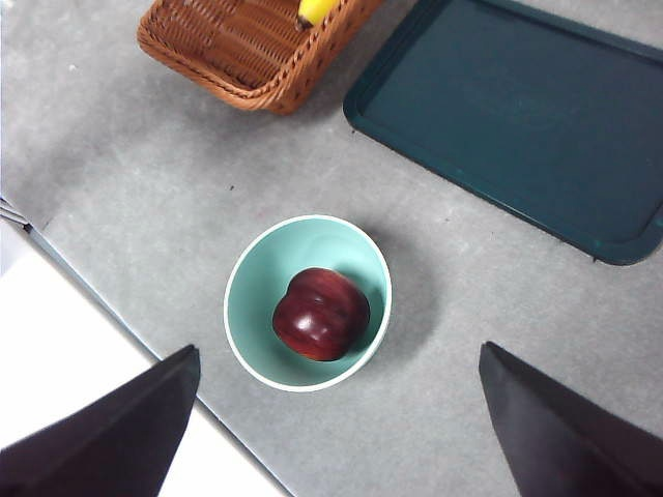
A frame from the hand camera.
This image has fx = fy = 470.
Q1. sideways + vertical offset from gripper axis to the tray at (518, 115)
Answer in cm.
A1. Right by 13.8 cm; up by 3.6 cm.

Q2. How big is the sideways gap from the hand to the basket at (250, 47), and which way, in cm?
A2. Left by 8.9 cm.

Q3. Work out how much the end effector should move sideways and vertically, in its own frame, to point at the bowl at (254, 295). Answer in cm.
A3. Left by 6.4 cm; down by 8.6 cm.

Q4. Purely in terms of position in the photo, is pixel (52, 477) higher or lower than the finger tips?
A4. Lower.

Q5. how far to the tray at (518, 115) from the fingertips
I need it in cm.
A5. 30.8 cm.

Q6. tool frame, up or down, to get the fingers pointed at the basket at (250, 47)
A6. Up.

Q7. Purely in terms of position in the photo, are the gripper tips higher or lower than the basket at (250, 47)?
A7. Lower.

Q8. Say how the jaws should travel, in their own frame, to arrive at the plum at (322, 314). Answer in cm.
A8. Left by 1.2 cm; down by 7.9 cm; forward by 16.3 cm.

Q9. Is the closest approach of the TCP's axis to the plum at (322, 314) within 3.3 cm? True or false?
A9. False.

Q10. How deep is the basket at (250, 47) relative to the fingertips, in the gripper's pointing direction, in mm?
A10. 404 mm.

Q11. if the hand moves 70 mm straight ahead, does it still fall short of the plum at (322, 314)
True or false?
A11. True.

